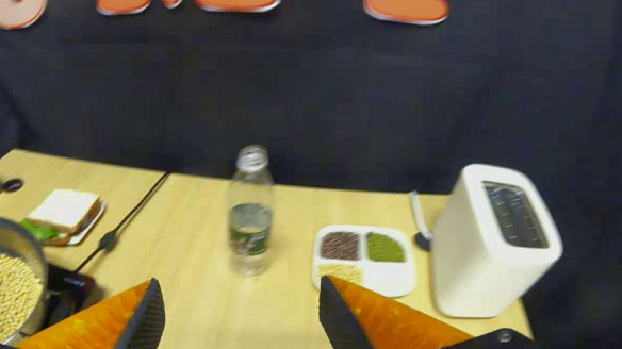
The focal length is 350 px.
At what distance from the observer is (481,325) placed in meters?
0.404

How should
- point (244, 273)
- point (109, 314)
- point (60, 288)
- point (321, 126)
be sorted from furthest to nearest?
1. point (321, 126)
2. point (244, 273)
3. point (60, 288)
4. point (109, 314)

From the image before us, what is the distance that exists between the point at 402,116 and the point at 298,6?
29.5 cm

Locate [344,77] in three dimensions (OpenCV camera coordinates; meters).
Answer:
(0.065, -0.196, 0.592)

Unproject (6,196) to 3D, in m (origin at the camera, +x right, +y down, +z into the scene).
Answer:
(-0.600, 0.074, 0.487)

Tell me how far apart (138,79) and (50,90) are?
0.865 feet

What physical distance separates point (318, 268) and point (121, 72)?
0.567 metres

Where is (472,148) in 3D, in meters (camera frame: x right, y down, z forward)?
(0.337, -0.050, 0.652)

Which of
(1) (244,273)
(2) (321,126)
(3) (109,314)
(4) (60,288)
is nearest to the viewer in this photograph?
(3) (109,314)

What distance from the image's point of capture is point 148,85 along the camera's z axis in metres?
0.608

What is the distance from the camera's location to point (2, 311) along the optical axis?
24.6 centimetres

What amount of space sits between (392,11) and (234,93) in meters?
0.340

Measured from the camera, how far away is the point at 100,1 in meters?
0.491

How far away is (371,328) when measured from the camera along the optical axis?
110mm

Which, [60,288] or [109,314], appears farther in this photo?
[60,288]

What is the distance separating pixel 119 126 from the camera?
66.8cm

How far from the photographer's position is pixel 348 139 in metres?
0.667

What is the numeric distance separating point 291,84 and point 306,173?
0.220 metres

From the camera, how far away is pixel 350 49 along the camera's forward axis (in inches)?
22.15

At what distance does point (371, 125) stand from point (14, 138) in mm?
948

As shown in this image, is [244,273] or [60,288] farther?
[244,273]

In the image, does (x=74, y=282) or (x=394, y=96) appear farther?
(x=394, y=96)

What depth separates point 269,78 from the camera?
59.9 centimetres
